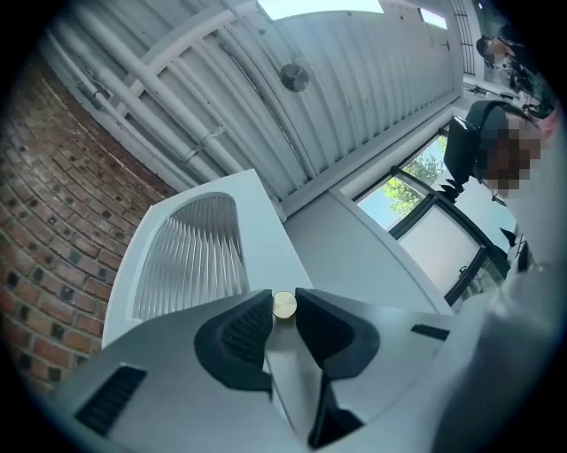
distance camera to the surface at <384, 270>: 0.91 meters
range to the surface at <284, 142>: 1.31 meters
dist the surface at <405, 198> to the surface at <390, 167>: 0.54 meters
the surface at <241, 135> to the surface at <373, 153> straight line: 1.62 meters
